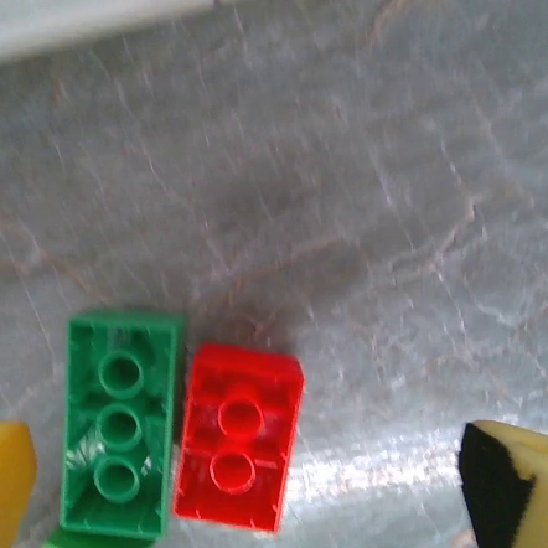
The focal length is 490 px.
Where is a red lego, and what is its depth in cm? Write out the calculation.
Location: (244, 393)
Edges: (183, 428), (291, 446)
Size in the image = sqrt((291 - 183)^2 + (446 - 428)^2) = 109 px
Real size: about 3.1 cm
Distance = focal length * real size / size in the image = 490 * 3.1 / 109 = 13.9 cm
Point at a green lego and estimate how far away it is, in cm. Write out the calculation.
Location: (127, 356)
Edges: (66, 420), (172, 427)
Size in the image = sqrt((172 - 66)^2 + (427 - 420)^2) = 106 px
Real size: about 3.2 cm
Distance = focal length * real size / size in the image = 490 * 3.2 / 106 = 14.8 cm
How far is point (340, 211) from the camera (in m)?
0.15
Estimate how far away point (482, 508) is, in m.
0.08
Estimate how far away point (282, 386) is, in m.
0.14
